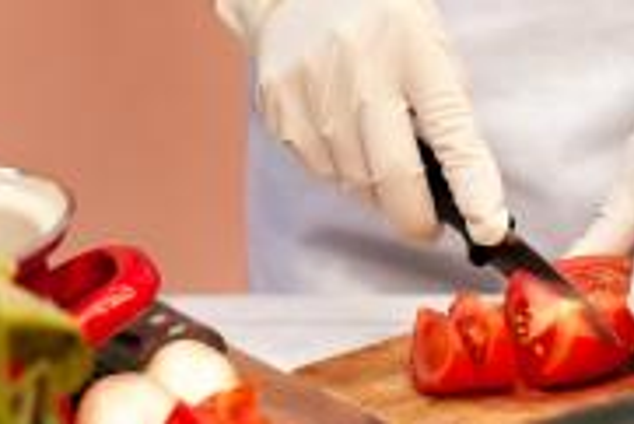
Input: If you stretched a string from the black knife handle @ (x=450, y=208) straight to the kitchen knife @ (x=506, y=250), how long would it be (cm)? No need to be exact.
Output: 8 cm
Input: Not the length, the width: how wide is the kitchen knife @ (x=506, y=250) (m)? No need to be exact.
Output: 0.02 m
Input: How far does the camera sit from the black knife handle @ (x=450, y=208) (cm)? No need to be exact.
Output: 172 cm
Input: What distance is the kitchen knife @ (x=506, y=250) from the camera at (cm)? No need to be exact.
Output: 165 cm
